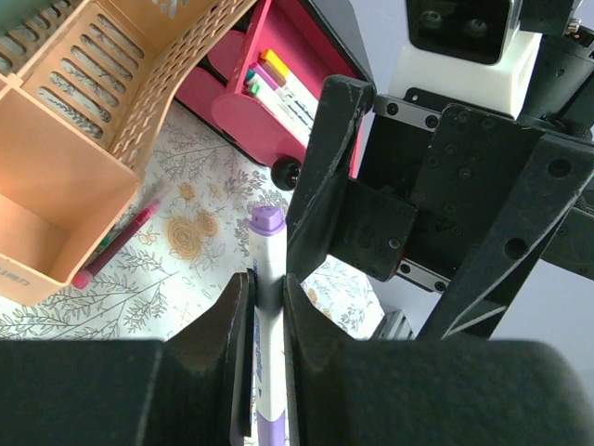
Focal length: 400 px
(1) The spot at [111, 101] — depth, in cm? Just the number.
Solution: 36.7
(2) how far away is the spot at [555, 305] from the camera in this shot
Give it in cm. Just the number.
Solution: 66.8
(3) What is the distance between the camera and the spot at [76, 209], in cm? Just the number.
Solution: 25.8
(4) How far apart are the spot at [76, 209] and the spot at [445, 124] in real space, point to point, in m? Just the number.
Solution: 0.229
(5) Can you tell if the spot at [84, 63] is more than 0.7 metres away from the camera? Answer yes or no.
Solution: No.
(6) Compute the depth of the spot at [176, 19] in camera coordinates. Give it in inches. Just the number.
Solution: 16.2
